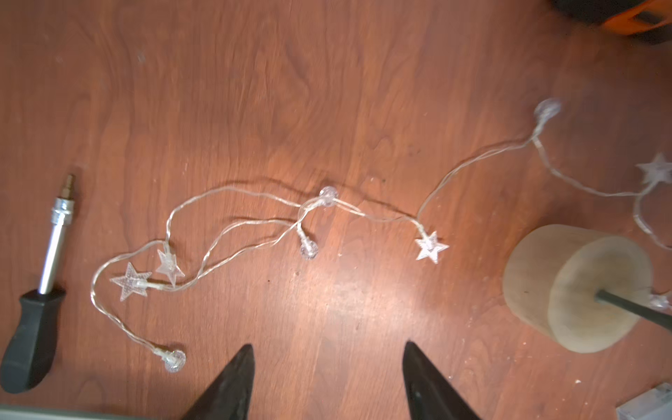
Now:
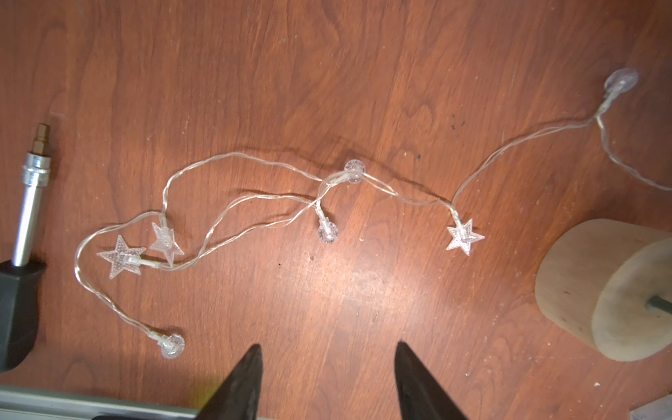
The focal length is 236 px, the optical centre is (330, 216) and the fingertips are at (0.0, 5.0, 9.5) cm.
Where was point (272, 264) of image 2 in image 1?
[262, 281]
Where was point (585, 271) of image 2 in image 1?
[538, 271]
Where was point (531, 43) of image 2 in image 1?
[468, 84]
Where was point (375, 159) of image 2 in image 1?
[346, 185]
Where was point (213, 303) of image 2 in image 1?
[211, 319]
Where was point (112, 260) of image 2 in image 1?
[123, 284]
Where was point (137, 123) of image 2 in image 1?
[145, 168]
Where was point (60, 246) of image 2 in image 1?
[78, 274]
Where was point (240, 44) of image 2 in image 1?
[228, 101]
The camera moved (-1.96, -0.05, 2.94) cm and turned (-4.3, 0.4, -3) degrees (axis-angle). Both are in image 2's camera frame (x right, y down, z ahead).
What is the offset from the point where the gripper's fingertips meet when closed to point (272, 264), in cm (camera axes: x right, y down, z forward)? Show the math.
Match in image 1: (262, 281)
Lens distortion: small
Without the rotation = (262, 281) rotated by (4.3, -0.4, 3) degrees = (259, 259)
Shift in x = 259 - 272 = -13 px
Pixels from centre = 259 - 330 = -71 px
Depth = (focal length * move right - pixels from centre * move ahead) / shift = (236 * (-1.96) - (-71) * 2.94) / (-13) = (-462.56 - (-208.74)) / (-13) = -253.82 / (-13) = 19.5 cm
Right of the camera: about -4.8 cm
Down from the camera: about 3.7 cm
From the fingertips = (right, down, depth) - fingertips = (-4.8, 3.7, 19.5) - (0.0, 5.0, 9.5) = (-4.8, -1.3, 10.0) cm
Between the fingers? no
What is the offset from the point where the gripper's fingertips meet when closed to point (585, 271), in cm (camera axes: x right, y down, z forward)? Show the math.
Match in image 1: (538, 271)
Lens distortion: small
Without the rotation = (538, 271) rotated by (4.3, -0.4, 3) degrees = (529, 263)
Shift in x = 529 - 585 = -56 px
Pixels from centre = 529 - 330 = 199 px
Depth = (focal length * move right - pixels from centre * move ahead) / shift = (236 * (-1.96) - 199 * 2.94) / (-56) = (-462.56 - 585.06) / (-56) = -1047.62 / (-56) = 18.7 cm
Right of the camera: about 20.2 cm
Down from the camera: about 4.0 cm
From the fingertips = (right, down, depth) - fingertips = (20.2, 4.0, 18.7) - (0.0, 5.0, 9.5) = (20.2, -1.0, 9.2) cm
Between the fingers? no
